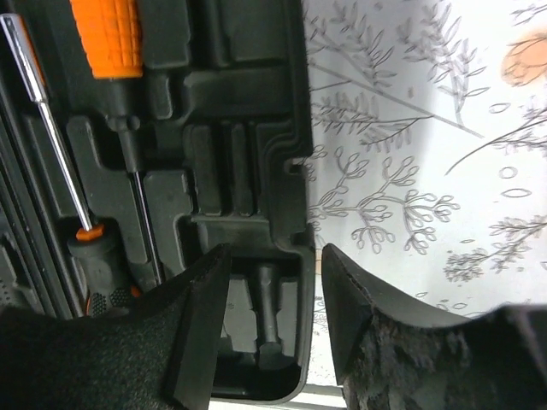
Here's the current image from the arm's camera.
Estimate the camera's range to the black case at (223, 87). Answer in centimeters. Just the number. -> 14.8
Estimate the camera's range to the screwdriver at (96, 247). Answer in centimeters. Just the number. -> 17.7
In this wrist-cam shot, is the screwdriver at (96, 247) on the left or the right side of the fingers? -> left
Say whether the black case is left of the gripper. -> Yes
